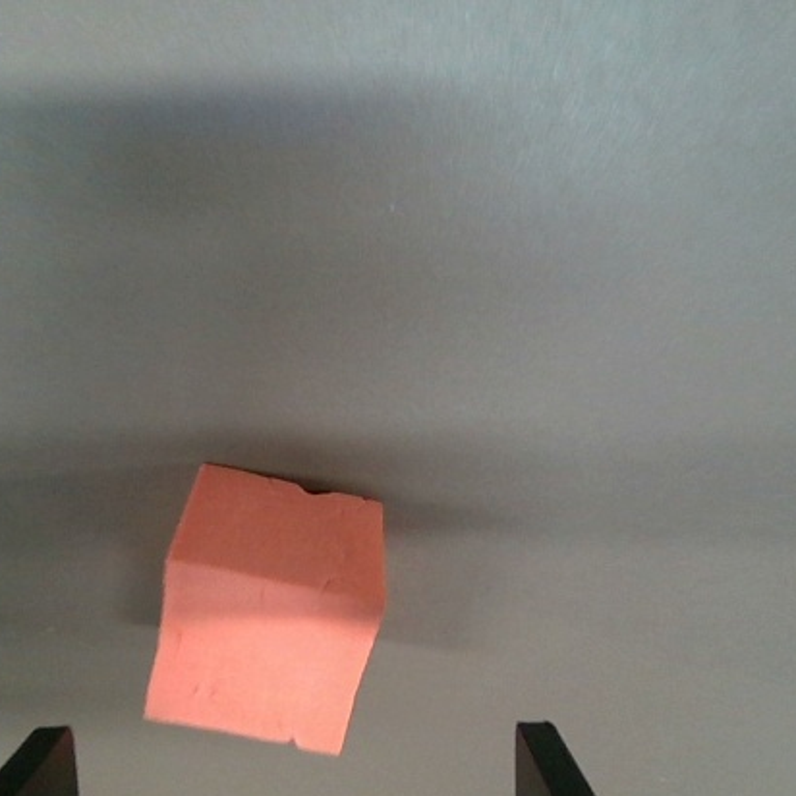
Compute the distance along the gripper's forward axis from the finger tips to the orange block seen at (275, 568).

Close to 2.1 in.

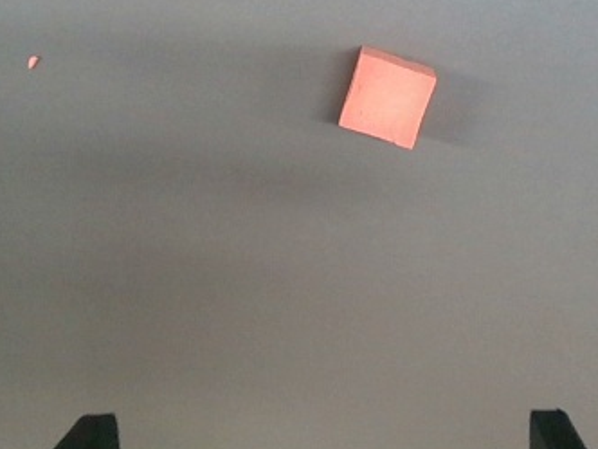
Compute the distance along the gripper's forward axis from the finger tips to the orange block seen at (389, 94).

Close to 15.4 in.

